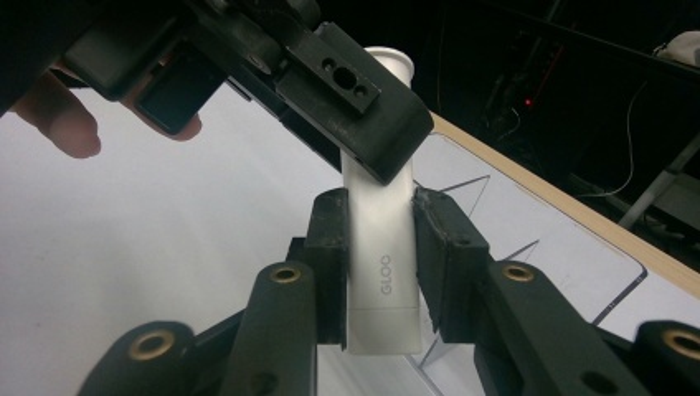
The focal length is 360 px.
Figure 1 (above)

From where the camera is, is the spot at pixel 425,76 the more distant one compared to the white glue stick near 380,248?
yes
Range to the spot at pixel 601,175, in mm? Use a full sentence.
As far as I can tell, the spot at pixel 601,175 is 1563 mm from the camera.
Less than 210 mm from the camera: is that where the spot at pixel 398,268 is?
yes
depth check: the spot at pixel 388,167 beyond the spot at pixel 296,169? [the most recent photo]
no
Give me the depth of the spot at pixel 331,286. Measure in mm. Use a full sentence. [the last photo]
The distance between the lens and the spot at pixel 331,286 is 75 mm.
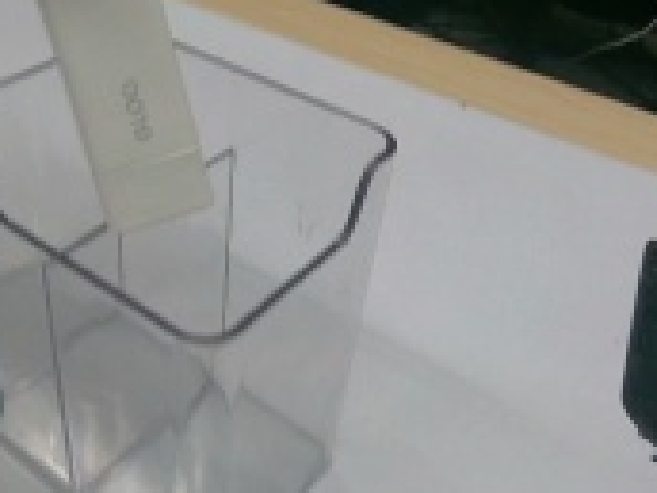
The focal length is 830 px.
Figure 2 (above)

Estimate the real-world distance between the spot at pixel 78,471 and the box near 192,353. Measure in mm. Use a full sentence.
A straight line from the spot at pixel 78,471 to the box near 192,353 would be 71 mm long.
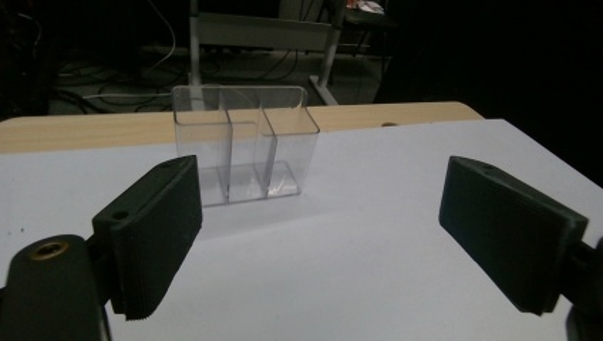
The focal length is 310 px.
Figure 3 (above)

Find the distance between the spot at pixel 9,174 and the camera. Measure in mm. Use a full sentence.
Seen from the camera, the spot at pixel 9,174 lies at a depth of 294 mm.
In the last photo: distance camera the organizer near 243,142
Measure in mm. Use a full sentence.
From where the picture was taken, the organizer near 243,142 is about 272 mm away.
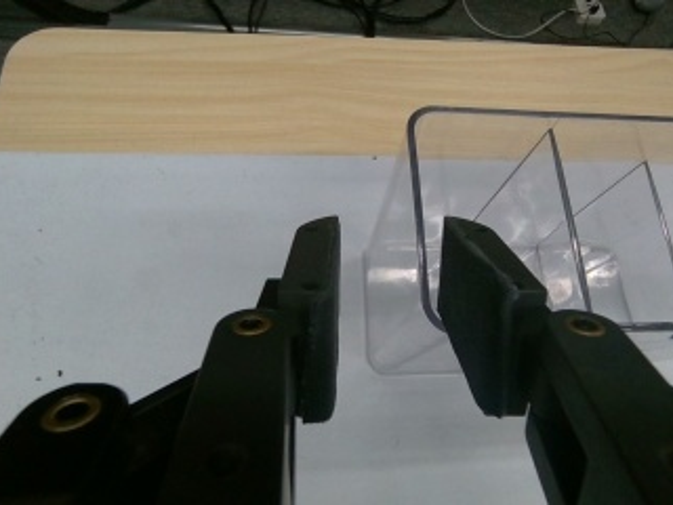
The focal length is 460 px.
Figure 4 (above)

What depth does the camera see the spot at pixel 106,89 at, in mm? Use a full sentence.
The z-distance from the camera to the spot at pixel 106,89 is 263 mm.
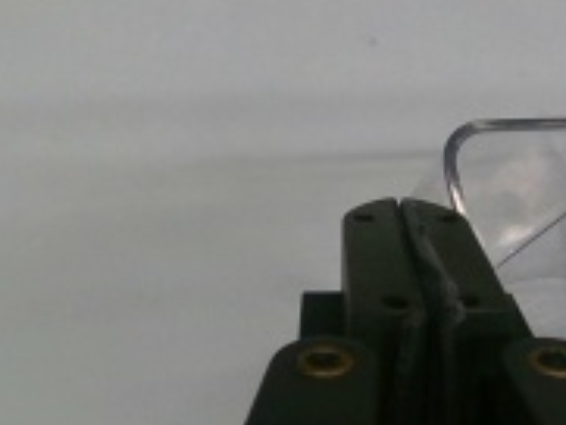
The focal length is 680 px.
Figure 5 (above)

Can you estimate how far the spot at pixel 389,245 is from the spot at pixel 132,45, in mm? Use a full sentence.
The 3D distance between the spot at pixel 132,45 and the spot at pixel 389,245 comes to 141 mm.
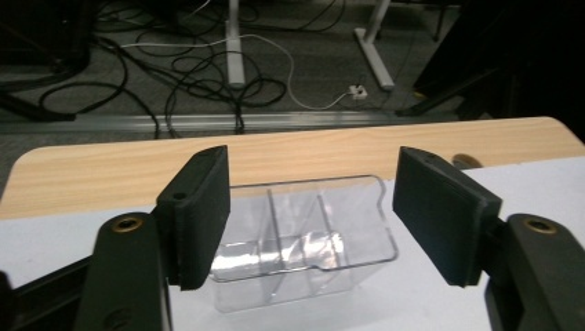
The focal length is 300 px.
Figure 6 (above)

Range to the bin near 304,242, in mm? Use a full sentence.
The z-distance from the camera to the bin near 304,242 is 288 mm.
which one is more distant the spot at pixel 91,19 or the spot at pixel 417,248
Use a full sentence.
Between the spot at pixel 91,19 and the spot at pixel 417,248, the object deeper in the scene is the spot at pixel 91,19.
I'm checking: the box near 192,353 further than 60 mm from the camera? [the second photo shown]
yes
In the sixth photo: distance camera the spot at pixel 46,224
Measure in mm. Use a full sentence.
From the lens, the spot at pixel 46,224 is about 265 mm away.
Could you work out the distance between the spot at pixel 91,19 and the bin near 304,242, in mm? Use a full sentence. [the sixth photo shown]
The real-world distance between the spot at pixel 91,19 and the bin near 304,242 is approximately 1588 mm.
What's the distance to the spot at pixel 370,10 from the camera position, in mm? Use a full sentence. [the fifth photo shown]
The estimated depth of the spot at pixel 370,10 from the camera is 236 mm.
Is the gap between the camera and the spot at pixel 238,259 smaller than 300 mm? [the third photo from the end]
yes
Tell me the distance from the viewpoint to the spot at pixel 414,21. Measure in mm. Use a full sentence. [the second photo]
In camera coordinates, the spot at pixel 414,21 has a depth of 1988 mm.
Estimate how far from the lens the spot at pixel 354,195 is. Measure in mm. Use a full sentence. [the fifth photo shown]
The z-distance from the camera to the spot at pixel 354,195 is 209 mm.
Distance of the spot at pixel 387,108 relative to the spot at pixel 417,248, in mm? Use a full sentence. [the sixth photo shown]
A string stretched from the spot at pixel 417,248 to the spot at pixel 387,108 would measure 1178 mm.
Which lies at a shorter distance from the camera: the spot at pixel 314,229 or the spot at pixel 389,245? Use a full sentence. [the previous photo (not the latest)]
Between the spot at pixel 314,229 and the spot at pixel 389,245, the one that comes first in depth is the spot at pixel 389,245.
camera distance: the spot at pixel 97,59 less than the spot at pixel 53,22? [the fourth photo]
yes
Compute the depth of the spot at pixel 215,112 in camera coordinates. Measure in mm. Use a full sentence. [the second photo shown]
The depth of the spot at pixel 215,112 is 192 mm.
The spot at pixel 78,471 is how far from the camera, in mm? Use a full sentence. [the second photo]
The photo places the spot at pixel 78,471 at a depth of 189 mm.
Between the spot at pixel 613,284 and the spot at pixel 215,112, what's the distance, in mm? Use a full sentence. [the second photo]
The distance of the spot at pixel 613,284 from the spot at pixel 215,112 is about 171 mm.
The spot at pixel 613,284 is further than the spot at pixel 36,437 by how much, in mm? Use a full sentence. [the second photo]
Relative to the camera, the spot at pixel 613,284 is deeper than the spot at pixel 36,437 by 106 mm.
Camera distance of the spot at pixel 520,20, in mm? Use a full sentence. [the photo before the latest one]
The z-distance from the camera to the spot at pixel 520,20 is 243 mm.
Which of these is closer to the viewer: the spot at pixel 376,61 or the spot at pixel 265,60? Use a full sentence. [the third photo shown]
Between the spot at pixel 376,61 and the spot at pixel 265,60, the one more in the foreground is the spot at pixel 265,60.
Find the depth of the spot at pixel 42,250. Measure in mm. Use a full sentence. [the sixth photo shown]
The spot at pixel 42,250 sits 252 mm from the camera.
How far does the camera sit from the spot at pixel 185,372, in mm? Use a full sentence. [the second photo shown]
The spot at pixel 185,372 lies at roughly 142 mm from the camera.
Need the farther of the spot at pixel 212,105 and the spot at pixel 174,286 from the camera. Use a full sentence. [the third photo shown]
Seen from the camera, of the spot at pixel 212,105 and the spot at pixel 174,286 the further one is the spot at pixel 212,105.
